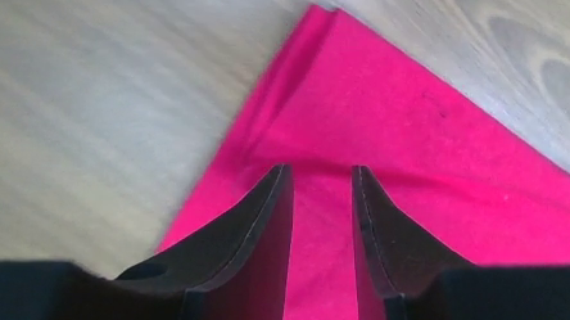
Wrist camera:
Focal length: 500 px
How much farther forward along the gripper's pointing direction is the red cloth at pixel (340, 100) than the fingertips? Approx. 0.075 metres.
Need the left-right offset of the red cloth wrt the fingertips. Estimate: 0.006 metres to the right.
